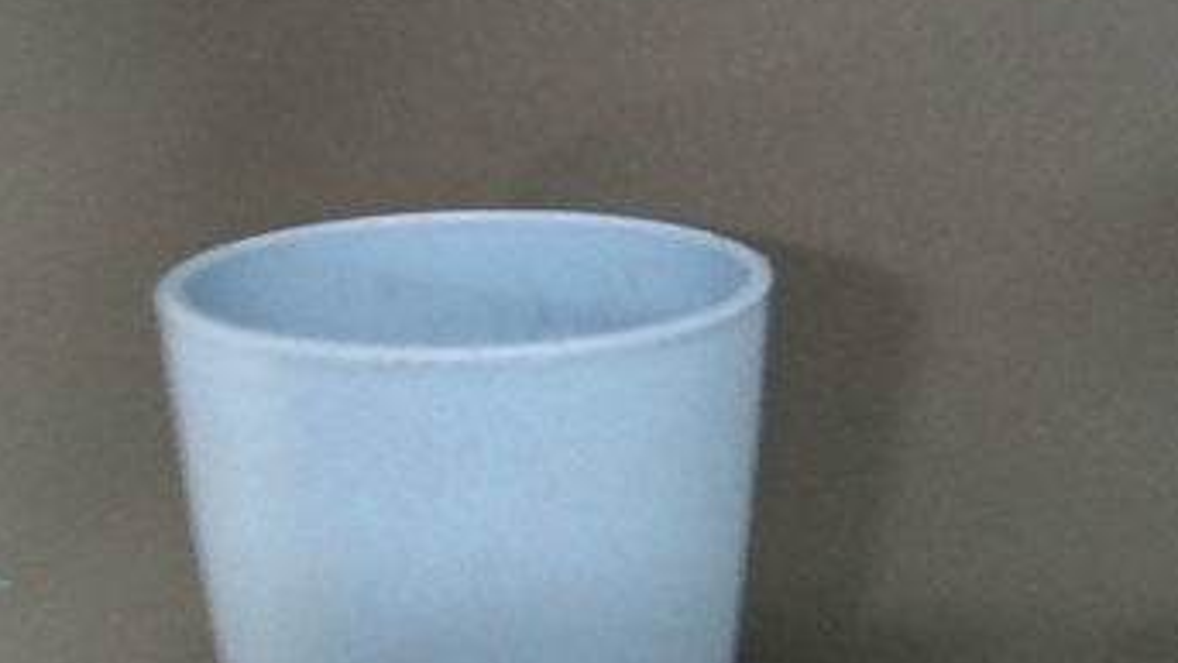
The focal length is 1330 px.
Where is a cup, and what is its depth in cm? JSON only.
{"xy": [472, 427], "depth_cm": 14.6}
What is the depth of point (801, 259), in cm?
20.4
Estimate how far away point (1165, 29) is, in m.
0.185
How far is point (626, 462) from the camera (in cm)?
15.4
